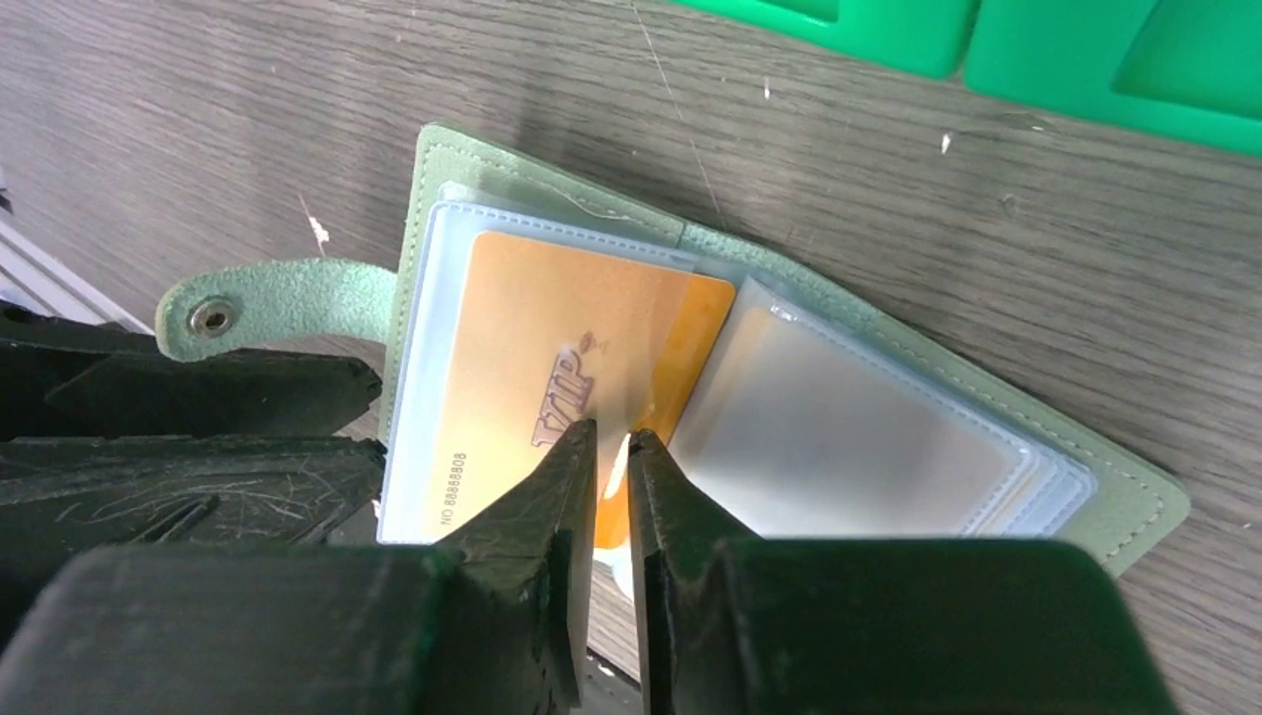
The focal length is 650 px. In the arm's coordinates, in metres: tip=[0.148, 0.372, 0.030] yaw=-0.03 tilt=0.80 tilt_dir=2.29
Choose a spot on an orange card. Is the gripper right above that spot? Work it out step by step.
Orange card: at (590, 326)
Spot straight below the gripper: (614, 441)
Offset right in the image ≈ -0.003 m
Offset up in the image ≈ 0.028 m
Image right, in the arm's axes = (cos(yaw), sin(yaw)) = (cos(-0.03), sin(-0.03)) = (1.000, -0.030)
Image up, in the arm's axes = (-sin(yaw), cos(yaw)) = (0.030, 1.000)
Move = offset right × image right + offset up × image up = -0.003 × (1.000, -0.030) + 0.028 × (0.030, 1.000) = (-0.002, 0.028) m
Target = tip + move = (0.148, 0.372) + (-0.002, 0.028) = (0.146, 0.400) m
Distance to move = √((-0.002)² + 0.028²) = 0.028 m
Lined up (within 0.02 m)? 0.028 ≥ 0.02, so no
